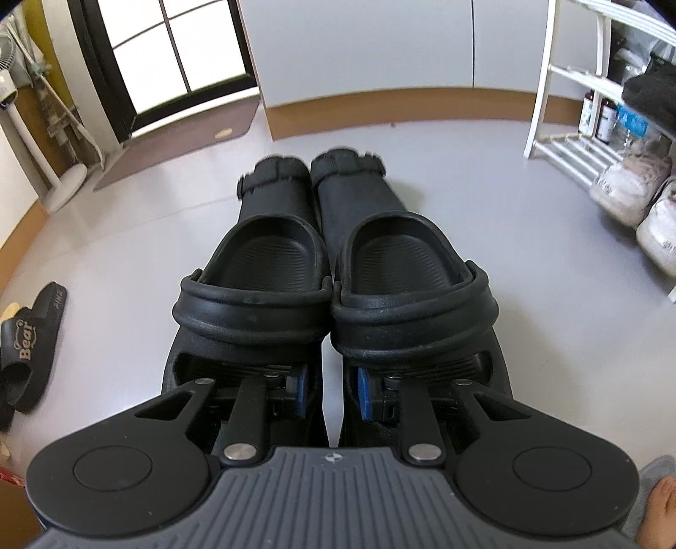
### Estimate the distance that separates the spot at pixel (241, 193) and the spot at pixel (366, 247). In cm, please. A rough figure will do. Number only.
29

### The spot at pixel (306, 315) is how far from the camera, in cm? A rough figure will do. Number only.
12

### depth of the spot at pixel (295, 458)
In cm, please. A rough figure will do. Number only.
5

